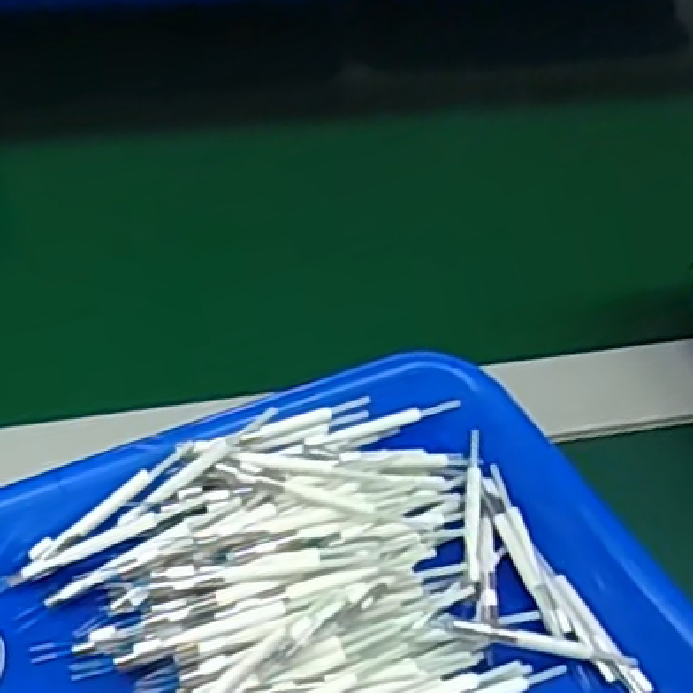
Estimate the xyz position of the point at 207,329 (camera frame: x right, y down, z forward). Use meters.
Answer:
(-0.127, -0.015, 0.907)

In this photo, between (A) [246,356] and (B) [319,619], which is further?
(A) [246,356]

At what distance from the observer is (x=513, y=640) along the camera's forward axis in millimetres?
311

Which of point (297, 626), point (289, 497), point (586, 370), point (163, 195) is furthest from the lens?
point (163, 195)

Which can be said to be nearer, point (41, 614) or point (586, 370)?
point (41, 614)

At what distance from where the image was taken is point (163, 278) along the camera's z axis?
2.904 ft

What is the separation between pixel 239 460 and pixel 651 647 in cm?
14.5

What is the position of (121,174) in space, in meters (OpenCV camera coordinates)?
(-0.191, -0.146, 0.837)

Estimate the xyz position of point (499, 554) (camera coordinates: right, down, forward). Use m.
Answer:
(0.051, 0.071, 0.349)

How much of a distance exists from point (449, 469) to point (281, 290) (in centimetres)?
53.8

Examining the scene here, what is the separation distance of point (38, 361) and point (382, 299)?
31.8cm

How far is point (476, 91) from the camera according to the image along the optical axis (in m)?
0.768

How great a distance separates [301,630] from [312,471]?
2.24 inches

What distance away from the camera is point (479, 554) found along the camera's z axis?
0.341 meters

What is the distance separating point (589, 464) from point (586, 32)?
1.288 feet

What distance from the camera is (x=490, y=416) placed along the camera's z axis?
37.8cm

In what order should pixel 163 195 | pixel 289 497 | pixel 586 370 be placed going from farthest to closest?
pixel 163 195 → pixel 586 370 → pixel 289 497

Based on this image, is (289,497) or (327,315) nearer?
(289,497)

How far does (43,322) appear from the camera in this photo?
88.5 cm

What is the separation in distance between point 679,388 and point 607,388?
0.029 m

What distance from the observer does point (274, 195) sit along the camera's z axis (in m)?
0.849

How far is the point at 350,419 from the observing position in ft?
1.197

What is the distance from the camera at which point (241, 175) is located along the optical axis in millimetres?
841
